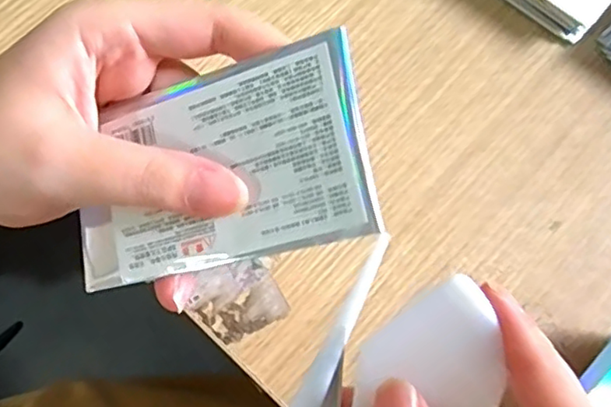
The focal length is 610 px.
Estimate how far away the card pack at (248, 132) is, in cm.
18.1
